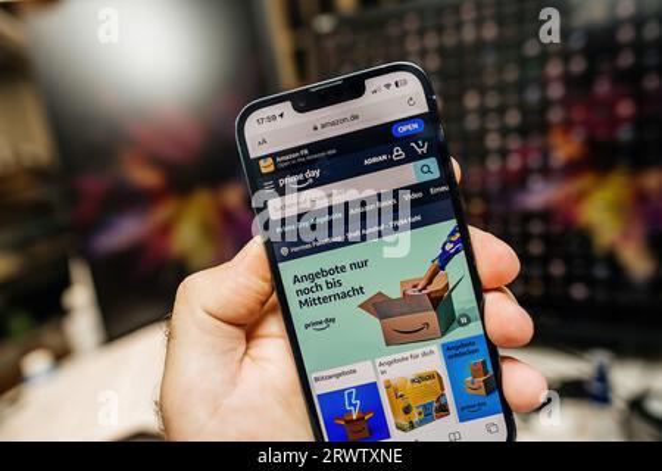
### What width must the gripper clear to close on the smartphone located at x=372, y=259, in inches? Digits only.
3

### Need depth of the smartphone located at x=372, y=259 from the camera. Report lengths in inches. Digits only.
11

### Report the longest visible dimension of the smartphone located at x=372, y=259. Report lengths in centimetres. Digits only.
13

